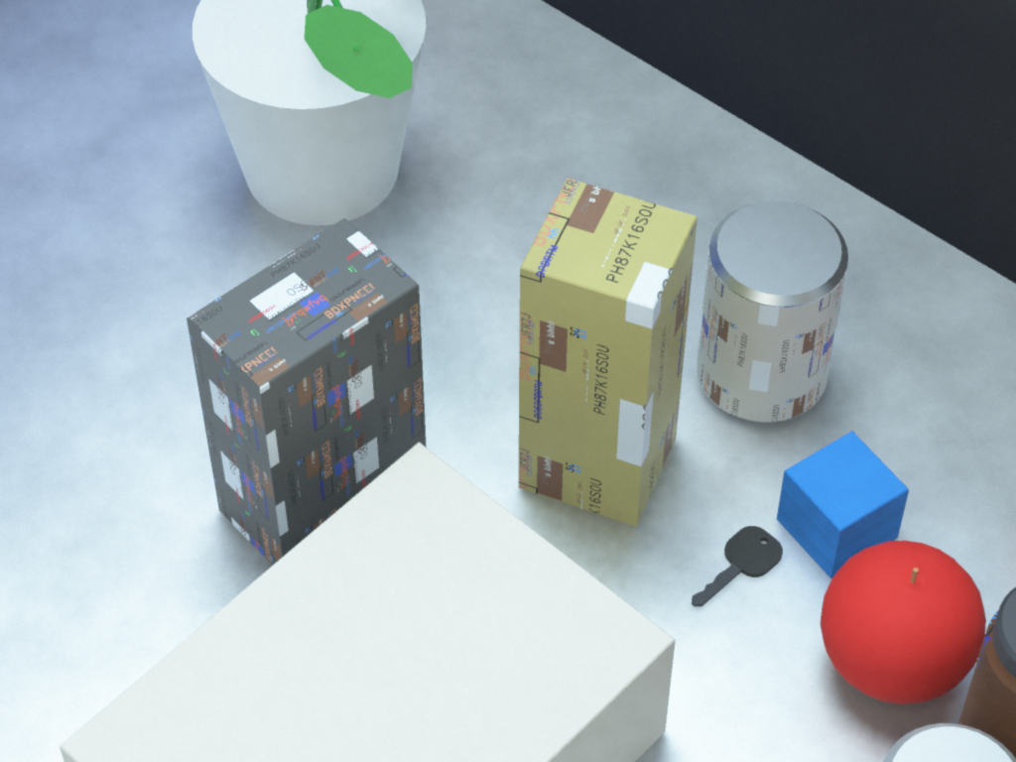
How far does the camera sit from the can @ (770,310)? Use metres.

1.24 m

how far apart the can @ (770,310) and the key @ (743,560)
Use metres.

0.14 m

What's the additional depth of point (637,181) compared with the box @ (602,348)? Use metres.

0.26 m

